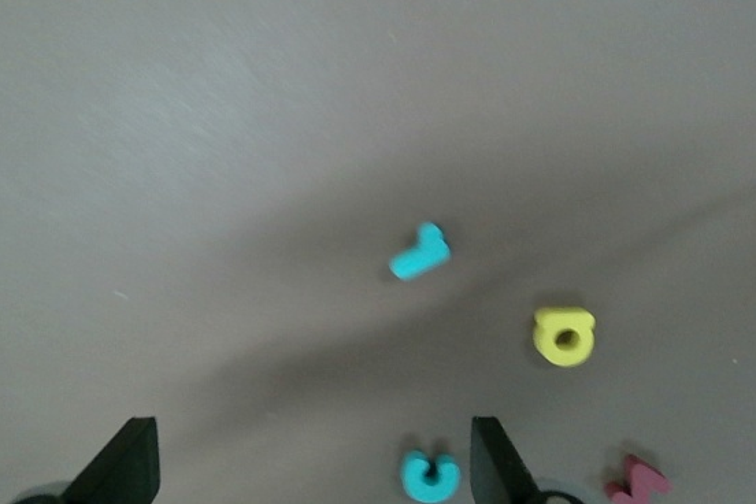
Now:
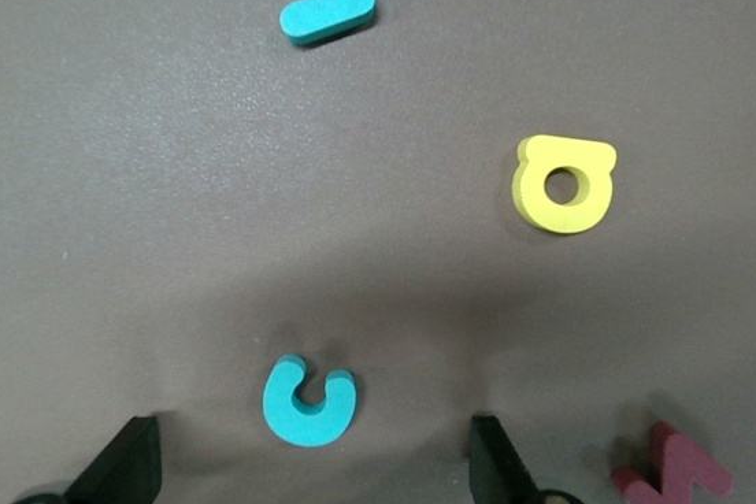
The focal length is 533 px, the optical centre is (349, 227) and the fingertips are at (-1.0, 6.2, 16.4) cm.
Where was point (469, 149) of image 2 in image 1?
[506, 320]
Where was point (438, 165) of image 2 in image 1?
[489, 331]
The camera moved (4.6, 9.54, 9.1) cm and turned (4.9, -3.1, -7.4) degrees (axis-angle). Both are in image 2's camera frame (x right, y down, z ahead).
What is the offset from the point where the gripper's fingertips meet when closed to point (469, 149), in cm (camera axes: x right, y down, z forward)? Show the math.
Same point in image 1: (506, 320)
Lens distortion: small
With the camera's turn undone = (506, 320) rotated by (-4.9, 3.1, 7.4) degrees = (525, 392)
Parallax in y = 392 - 149 = 243 px
Pixels from centre = 392 - 227 = 165 px
Depth = (focal length * move down - pixels from centre * move ahead) / parallax = (533 * 9.54 - 165 * 9.1) / 243 = (5084.82 - 1501.5) / 243 = 3583.32 / 243 = 14.7 cm
Right of the camera = (x - centre x) * depth / focal length = (469 - 349) * 14.7 / 533 = 3.3 cm
Down from the camera = (y - centre y) * depth / focal length = (149 - 227) * 14.7 / 533 = -2.2 cm
Offset = (right, down, depth) - fingertips = (3.3, -2.2, 14.7) - (-1.0, 6.2, 16.4) = (4.3, -8.4, -1.7) cm
Between the fingers? no
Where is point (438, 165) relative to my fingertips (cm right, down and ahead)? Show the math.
Same point in image 1: (489, 331)
Lens distortion: small
With the camera's turn undone = (489, 331) rotated by (-4.9, 3.1, 7.4) degrees = (506, 401)
Parallax in y = 401 - 165 = 236 px
Pixels from centre = 401 - 227 = 174 px
Depth = (focal length * move down - pixels from centre * move ahead) / parallax = (533 * 9.54 - 174 * 9.1) / 236 = (5084.82 - 1583.4) / 236 = 3501.42 / 236 = 14.8 cm
Right of the camera = (x - centre x) * depth / focal length = (438 - 349) * 14.8 / 533 = 2.5 cm
Down from the camera = (y - centre y) * depth / focal length = (165 - 227) * 14.8 / 533 = -1.7 cm
Offset = (right, down, depth) - fingertips = (2.5, -1.7, 14.8) - (-1.0, 6.2, 16.4) = (3.5, -7.9, -1.6) cm
Between the fingers? no
